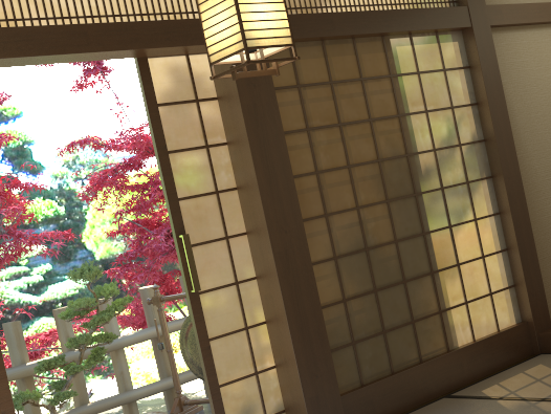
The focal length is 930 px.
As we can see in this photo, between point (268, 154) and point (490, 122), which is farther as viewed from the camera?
point (490, 122)

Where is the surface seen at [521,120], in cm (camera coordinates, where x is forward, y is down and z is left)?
(652, -61, -172)

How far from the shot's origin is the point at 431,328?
18.8ft

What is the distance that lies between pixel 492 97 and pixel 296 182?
5.84ft

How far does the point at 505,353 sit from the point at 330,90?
82.8 inches

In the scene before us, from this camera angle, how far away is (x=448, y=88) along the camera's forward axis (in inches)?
240

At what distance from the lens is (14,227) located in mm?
7282

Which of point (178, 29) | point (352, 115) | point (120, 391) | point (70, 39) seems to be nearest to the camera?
point (70, 39)

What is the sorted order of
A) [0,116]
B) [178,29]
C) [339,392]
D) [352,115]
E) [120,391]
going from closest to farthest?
[178,29] < [339,392] < [352,115] < [120,391] < [0,116]

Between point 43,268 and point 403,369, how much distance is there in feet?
20.7

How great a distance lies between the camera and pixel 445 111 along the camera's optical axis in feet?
19.9

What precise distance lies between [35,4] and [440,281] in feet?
9.71

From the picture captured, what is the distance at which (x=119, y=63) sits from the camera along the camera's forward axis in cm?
1138

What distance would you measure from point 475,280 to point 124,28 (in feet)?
9.35

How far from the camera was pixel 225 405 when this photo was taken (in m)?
4.85

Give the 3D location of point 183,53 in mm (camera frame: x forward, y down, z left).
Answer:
(4954, -808, 485)

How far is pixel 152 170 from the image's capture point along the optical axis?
37.5 feet

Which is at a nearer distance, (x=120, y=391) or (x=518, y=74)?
(x=518, y=74)

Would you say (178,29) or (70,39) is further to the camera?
(178,29)

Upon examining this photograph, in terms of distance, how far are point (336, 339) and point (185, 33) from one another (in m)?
1.88

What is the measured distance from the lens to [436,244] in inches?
230

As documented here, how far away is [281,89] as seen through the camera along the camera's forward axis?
5.23 meters

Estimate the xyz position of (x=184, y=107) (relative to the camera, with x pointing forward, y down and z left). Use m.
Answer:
(4.95, -0.53, 0.48)
